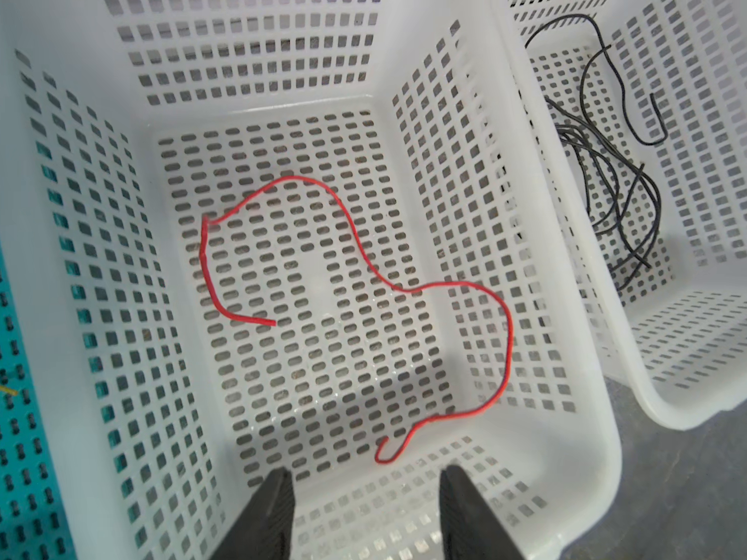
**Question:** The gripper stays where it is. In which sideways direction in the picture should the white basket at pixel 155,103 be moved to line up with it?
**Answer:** right

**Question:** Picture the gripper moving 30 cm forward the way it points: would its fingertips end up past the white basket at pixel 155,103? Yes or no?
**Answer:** yes

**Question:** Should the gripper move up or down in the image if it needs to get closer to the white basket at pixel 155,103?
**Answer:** up

